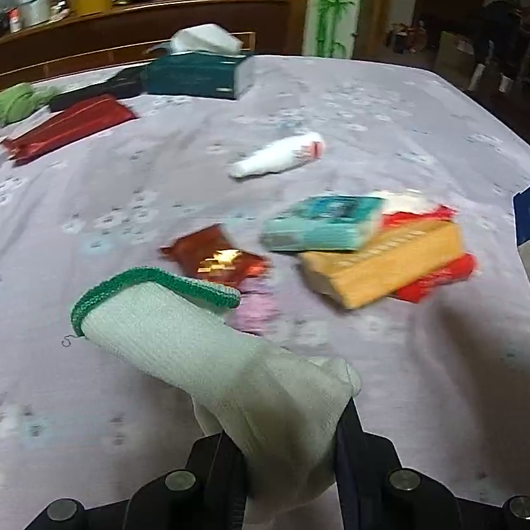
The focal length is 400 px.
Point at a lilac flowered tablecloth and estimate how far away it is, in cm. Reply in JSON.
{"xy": [424, 133], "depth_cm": 47.1}
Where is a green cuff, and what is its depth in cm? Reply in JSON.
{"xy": [225, 364], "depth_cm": 10.0}
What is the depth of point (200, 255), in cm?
24.8
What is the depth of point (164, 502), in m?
0.069
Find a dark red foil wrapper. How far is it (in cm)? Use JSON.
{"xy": [215, 261], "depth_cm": 24.2}
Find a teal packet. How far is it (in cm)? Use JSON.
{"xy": [328, 222], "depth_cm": 25.7}
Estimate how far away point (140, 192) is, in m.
0.333
